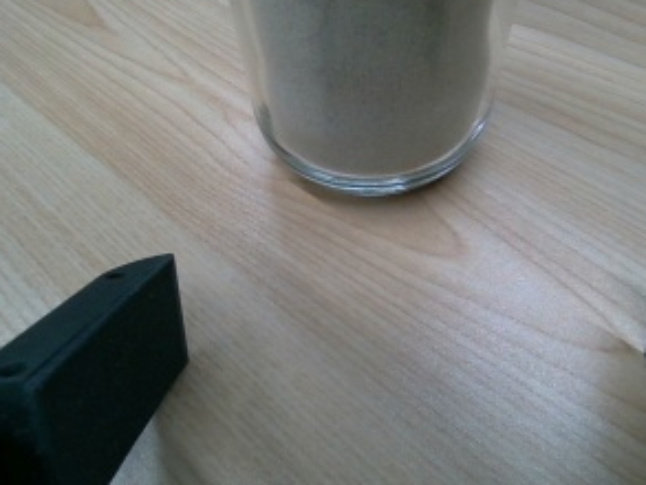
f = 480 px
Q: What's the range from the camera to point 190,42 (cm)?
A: 17.1 cm
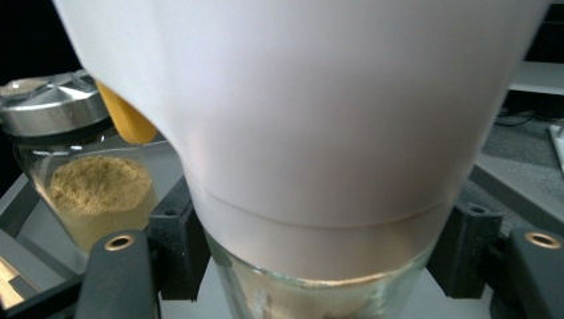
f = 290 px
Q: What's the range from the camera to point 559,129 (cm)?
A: 202.8 cm
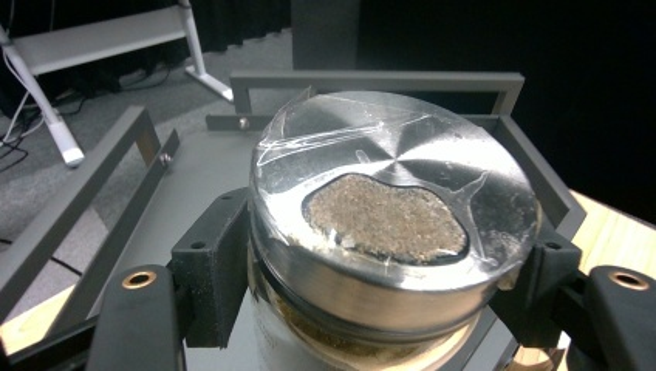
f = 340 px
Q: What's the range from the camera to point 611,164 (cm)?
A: 86.0 cm
